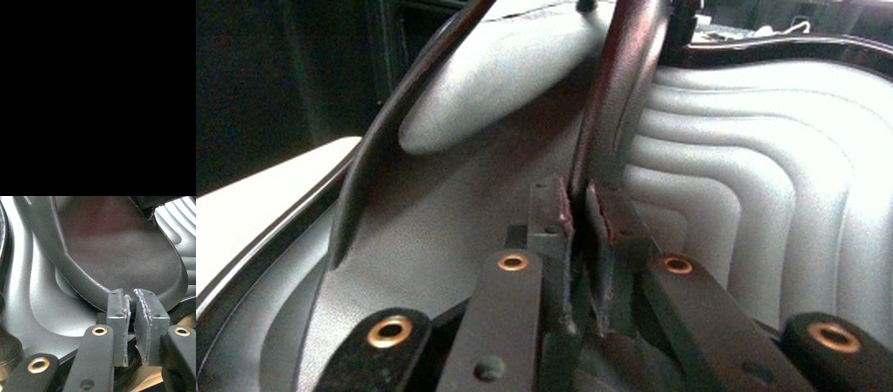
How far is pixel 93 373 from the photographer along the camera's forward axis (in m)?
0.051

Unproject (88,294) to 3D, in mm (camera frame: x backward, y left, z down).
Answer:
(-112, 6, 0)

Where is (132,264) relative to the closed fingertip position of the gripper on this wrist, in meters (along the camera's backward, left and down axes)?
(-0.017, -0.006, -0.023)

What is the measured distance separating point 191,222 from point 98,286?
19.0 cm

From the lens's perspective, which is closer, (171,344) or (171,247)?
(171,344)

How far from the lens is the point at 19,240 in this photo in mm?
167

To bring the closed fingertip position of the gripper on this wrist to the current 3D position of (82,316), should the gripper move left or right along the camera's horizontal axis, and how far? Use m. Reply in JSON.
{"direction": "left", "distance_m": 0.030}

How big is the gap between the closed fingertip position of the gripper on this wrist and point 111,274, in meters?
0.021

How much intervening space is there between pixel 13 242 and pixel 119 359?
0.145 metres

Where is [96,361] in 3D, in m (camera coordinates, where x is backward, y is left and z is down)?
(-0.055, 0.000, 0.021)

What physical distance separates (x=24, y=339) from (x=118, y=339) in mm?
69

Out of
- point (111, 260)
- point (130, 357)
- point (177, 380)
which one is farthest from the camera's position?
point (111, 260)

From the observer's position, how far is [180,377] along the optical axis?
0.203 ft

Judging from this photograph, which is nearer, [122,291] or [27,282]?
[122,291]

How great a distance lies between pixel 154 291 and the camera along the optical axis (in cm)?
9.5

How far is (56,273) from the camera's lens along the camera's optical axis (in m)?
0.148

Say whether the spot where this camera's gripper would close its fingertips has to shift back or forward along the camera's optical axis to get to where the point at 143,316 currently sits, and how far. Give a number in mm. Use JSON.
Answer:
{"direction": "back", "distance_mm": 28}

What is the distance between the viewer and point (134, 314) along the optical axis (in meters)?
0.091

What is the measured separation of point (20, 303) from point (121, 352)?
0.285ft

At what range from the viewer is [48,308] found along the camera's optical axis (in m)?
0.130

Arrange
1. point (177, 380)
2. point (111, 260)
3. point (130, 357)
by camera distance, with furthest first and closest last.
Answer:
point (111, 260) > point (130, 357) > point (177, 380)

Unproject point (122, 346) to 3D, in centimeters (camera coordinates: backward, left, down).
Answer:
(-7.6, -1.1, 2.3)

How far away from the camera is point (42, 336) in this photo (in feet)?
0.385

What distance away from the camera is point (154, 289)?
9.6 centimetres

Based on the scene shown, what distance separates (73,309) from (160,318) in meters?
0.073

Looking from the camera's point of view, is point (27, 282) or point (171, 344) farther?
point (27, 282)
